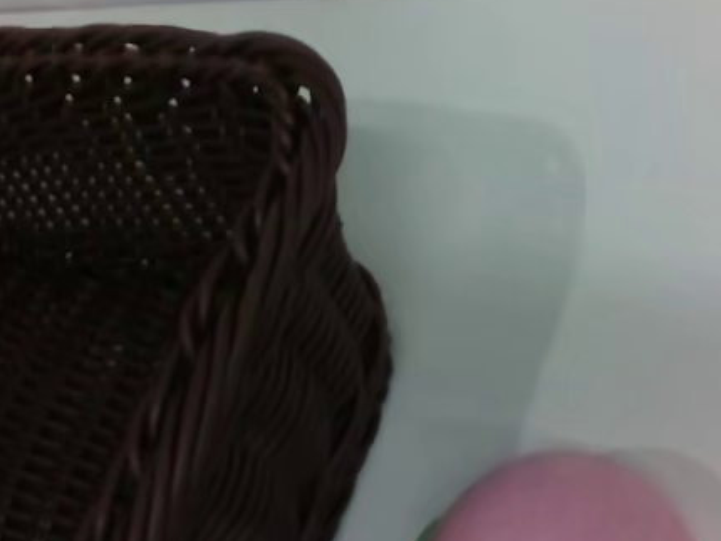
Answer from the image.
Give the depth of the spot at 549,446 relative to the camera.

263 millimetres, roughly.

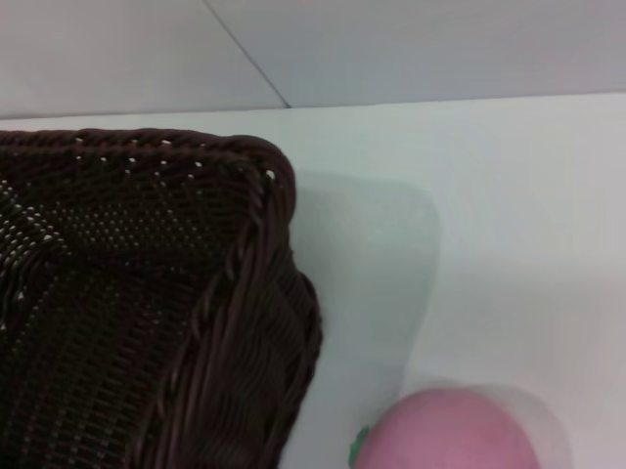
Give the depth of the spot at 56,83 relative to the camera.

472 millimetres, roughly.

